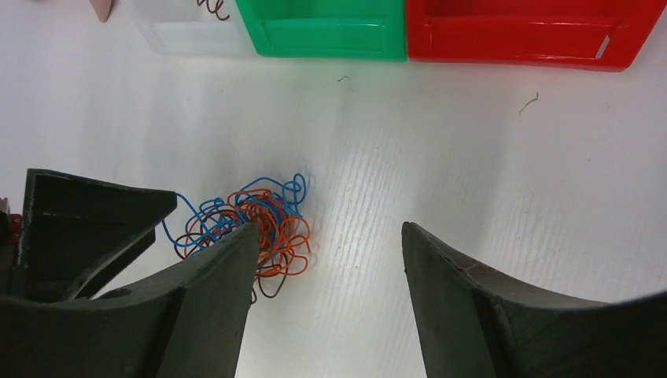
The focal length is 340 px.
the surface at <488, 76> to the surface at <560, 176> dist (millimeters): 81
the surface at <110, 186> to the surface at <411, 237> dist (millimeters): 185
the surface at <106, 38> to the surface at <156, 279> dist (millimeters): 422
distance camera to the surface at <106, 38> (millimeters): 390
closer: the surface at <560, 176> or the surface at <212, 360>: surface at <212, 360>
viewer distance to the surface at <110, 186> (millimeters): 207
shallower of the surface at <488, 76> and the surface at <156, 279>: surface at <156, 279>
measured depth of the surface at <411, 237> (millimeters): 130
